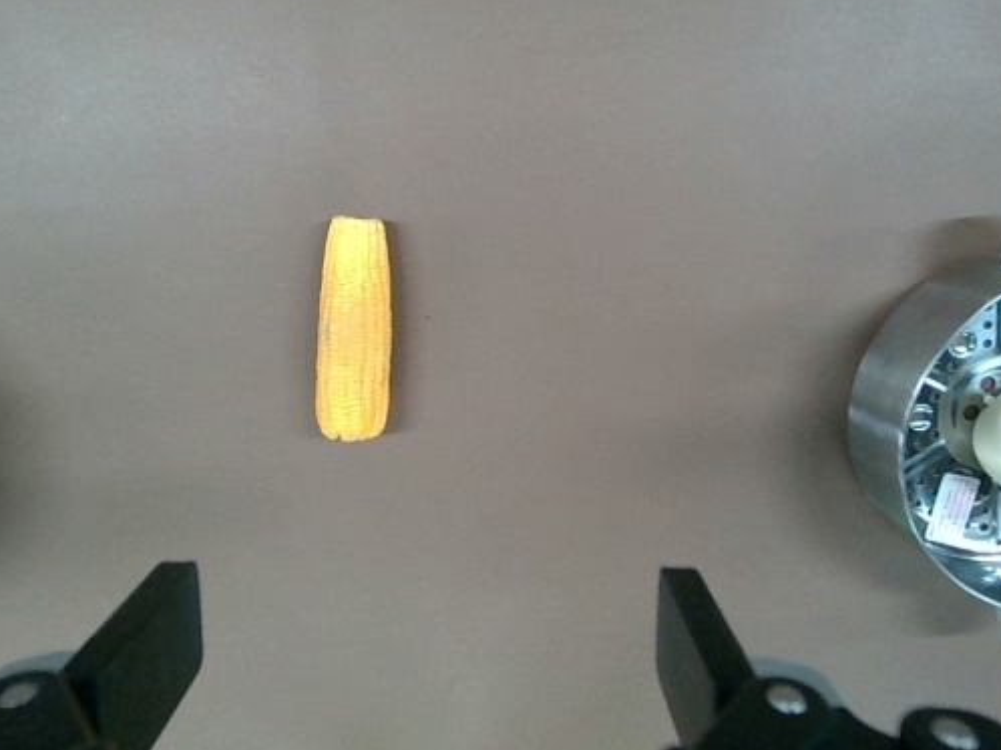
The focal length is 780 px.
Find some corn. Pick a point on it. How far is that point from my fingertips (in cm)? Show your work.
Where the fingertips would meet: pixel (436, 586), depth ~ 16.4 cm
Corn: pixel (354, 320), depth ~ 51.7 cm
Forward = object depth - fingertip depth = 51.7 - 16.4 = 35.3 cm
Right of the fingertips ~ -7.7 cm
Down from the fingertips ~ -4.8 cm
Straight-line distance = sqrt(forward**2 + right**2 + down**2) = sqrt(35.3**2 + (-7.7)**2 + (-4.8)**2) = 36.4 cm
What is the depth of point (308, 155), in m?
0.542
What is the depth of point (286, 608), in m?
0.602
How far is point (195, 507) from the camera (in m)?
0.588
